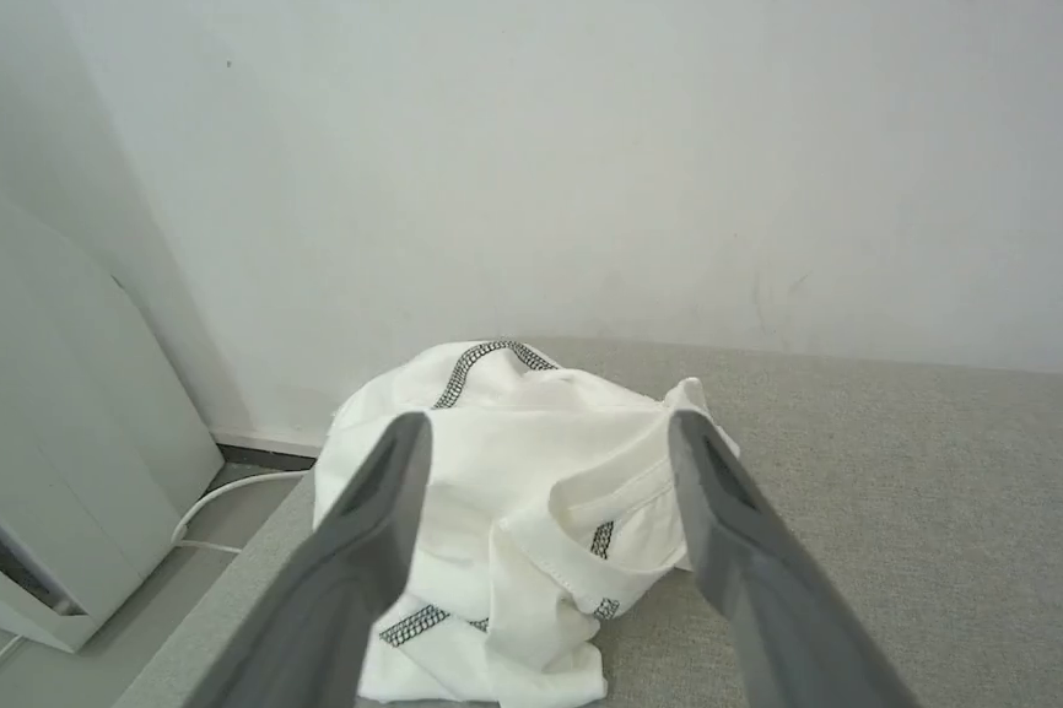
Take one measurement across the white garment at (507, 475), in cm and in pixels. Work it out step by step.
Real size ≈ 16.3 cm
Opposite edges: (462, 699), (533, 349)
Apparent size = √((533 - 462)² + (699 - 349)²) = 357 px
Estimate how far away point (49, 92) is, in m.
0.687
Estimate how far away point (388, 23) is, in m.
0.536
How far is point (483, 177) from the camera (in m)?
0.597
